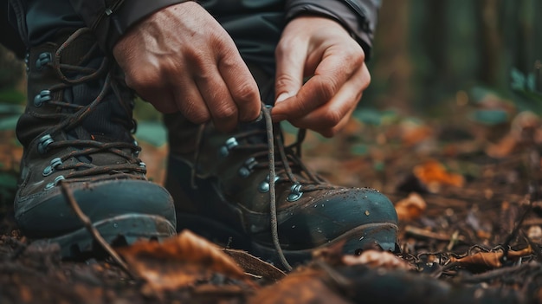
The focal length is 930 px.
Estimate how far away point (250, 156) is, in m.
0.852
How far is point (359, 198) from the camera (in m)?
0.753
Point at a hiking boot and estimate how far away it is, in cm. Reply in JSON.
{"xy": [253, 204], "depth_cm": 82.0}
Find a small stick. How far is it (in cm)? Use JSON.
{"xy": [93, 229], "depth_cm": 64.2}
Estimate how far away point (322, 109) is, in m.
0.802
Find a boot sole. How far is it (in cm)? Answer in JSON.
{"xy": [293, 257], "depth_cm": 76.9}
